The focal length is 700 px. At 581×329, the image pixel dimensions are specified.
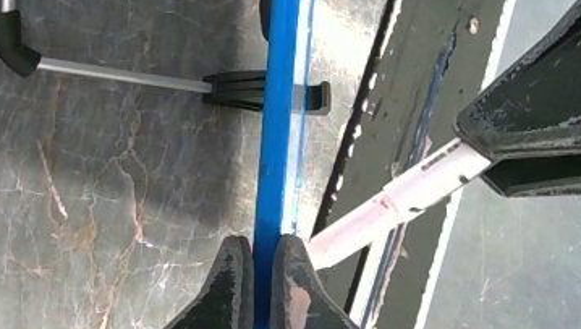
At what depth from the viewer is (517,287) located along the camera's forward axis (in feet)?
1.890

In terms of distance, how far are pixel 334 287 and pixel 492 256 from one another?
0.596ft

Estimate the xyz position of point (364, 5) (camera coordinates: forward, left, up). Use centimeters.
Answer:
(41.6, -4.4, 9.4)

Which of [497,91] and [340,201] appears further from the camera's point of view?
[340,201]

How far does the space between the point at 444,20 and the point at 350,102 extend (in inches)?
4.38

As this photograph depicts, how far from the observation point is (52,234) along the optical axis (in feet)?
0.931

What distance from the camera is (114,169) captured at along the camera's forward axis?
302 mm

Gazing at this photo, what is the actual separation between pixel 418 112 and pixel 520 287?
20.8cm

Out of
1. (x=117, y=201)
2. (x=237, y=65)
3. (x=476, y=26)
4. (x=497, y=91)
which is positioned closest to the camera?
(x=497, y=91)

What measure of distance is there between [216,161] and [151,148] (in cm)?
3.9

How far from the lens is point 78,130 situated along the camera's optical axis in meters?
0.288

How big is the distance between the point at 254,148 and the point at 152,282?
8.7 cm

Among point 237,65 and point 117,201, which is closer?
point 117,201

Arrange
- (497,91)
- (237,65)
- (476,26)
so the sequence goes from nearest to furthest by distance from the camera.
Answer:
(497,91) → (237,65) → (476,26)

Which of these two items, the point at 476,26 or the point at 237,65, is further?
the point at 476,26

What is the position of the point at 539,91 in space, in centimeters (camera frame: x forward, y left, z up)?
(14.9, -5.3, 1.5)

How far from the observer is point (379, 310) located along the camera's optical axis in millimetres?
441

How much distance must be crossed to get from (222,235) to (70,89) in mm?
108

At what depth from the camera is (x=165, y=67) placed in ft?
1.042

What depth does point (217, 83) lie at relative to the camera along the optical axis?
1.097 feet

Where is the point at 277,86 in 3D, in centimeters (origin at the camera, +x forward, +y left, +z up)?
(14.2, 0.3, 1.6)

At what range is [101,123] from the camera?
0.296 m

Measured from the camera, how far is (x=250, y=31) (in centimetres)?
35.2
